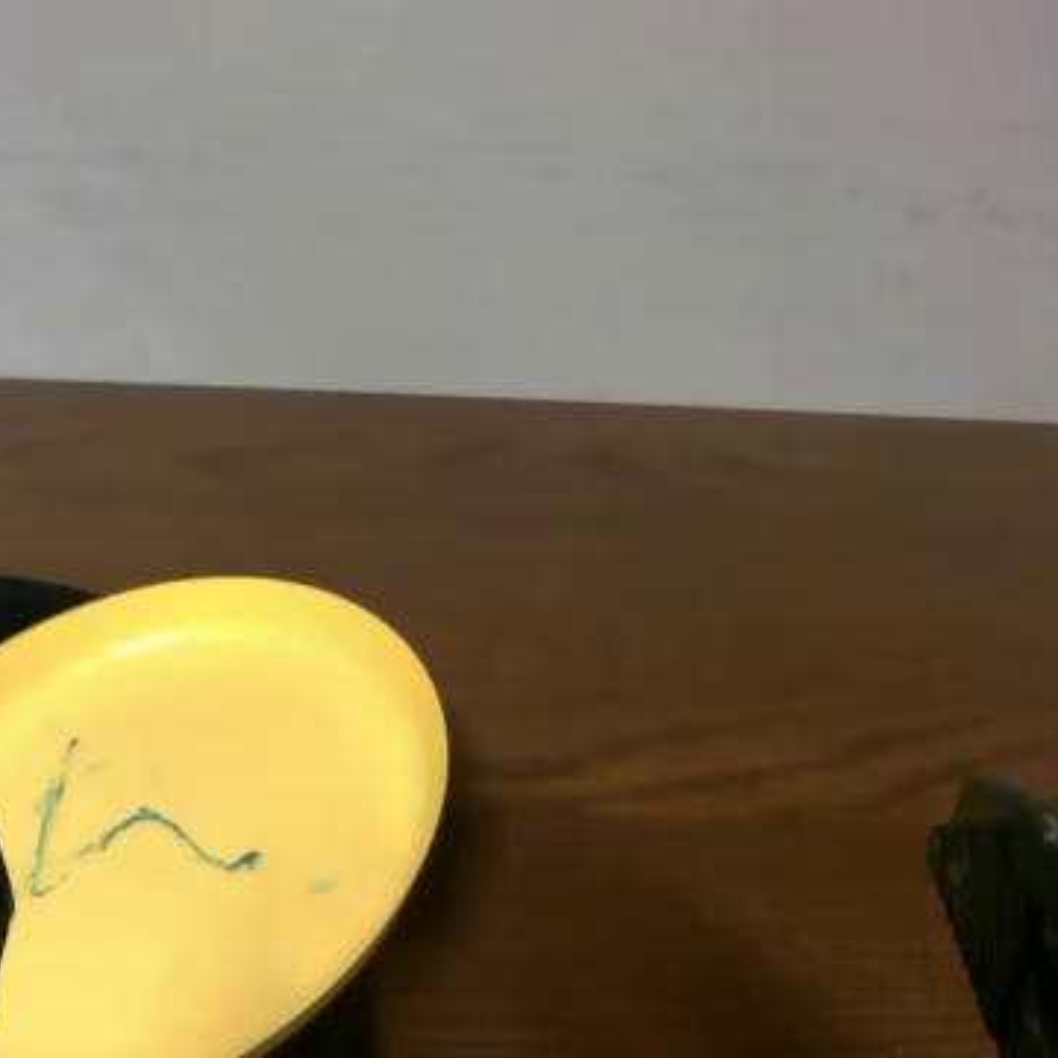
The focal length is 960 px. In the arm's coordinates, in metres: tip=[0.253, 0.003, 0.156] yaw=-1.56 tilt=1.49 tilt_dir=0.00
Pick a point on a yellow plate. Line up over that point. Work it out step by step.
Yellow plate: at (192, 745)
Going straight down, the gripper lands: below the image
Offset right in the image ≈ -0.074 m
Offset up in the image ≈ 0.160 m
Image right, in the arm's axes = (cos(yaw), sin(yaw)) = (cos(-1.56), sin(-1.56)) = (0.011, -1.000)
Image up, in the arm's axes = (-sin(yaw), cos(yaw)) = (1.000, 0.011)
Move = offset right × image right + offset up × image up = -0.074 × (0.011, -1.000) + 0.160 × (1.000, 0.011) = (0.159, 0.076) m
New position = tip + move = (0.253, 0.003) + (0.159, 0.076) = (0.412, 0.079) m
Length of the move = √(0.159² + 0.076²) = 0.176 m
Already lined up (within 0.02 m)? 0.176 ≥ 0.02, so no
